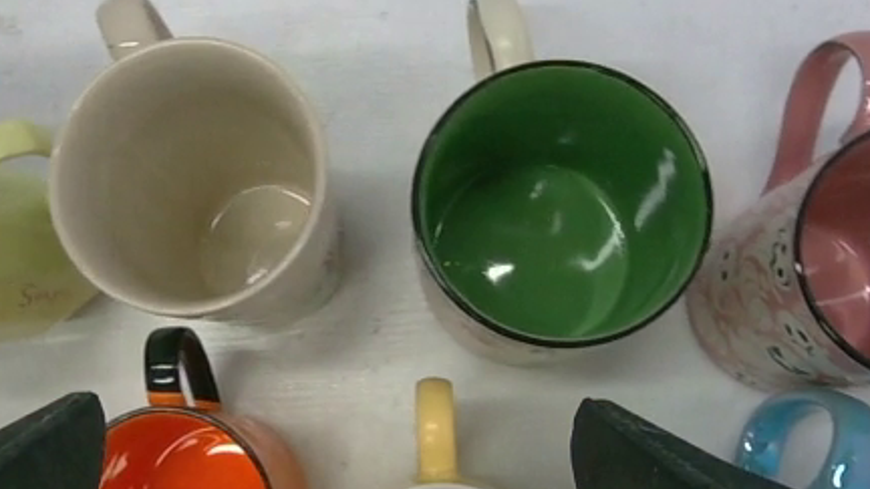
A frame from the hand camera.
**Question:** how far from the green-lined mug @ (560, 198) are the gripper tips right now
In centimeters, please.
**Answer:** 25.0 centimeters

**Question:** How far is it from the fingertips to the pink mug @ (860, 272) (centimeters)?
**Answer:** 30.0 centimeters

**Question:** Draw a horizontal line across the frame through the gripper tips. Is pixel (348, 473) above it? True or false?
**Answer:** false

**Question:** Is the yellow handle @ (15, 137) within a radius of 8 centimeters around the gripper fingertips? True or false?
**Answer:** false

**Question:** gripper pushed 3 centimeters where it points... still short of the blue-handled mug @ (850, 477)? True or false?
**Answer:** true

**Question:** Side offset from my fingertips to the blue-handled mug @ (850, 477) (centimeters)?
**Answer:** right 16.6 centimeters

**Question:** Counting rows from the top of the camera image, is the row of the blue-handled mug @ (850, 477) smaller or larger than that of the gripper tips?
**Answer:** larger

